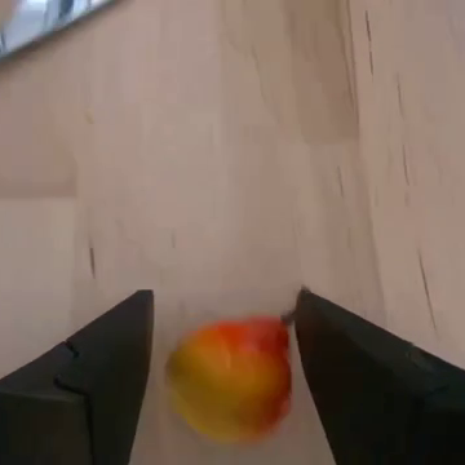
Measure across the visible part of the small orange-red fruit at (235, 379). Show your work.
True size ≈ 2.7 cm
Edges: (170, 384), (291, 376)
Size in pixels = √((291 - 170)² + (384 - 376)²) = 121 px
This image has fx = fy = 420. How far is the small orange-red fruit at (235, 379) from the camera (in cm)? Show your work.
Distance = focal length × true size / size in pixels = 420 × 2.7 / 121 = 9.4 cm
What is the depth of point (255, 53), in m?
0.148
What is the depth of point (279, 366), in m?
0.093
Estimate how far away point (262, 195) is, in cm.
13.4
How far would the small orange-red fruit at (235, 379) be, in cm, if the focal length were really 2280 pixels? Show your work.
Distance = focal length × true size / size in pixels = 2280 × 2.7 / 121 = 50.9 cm
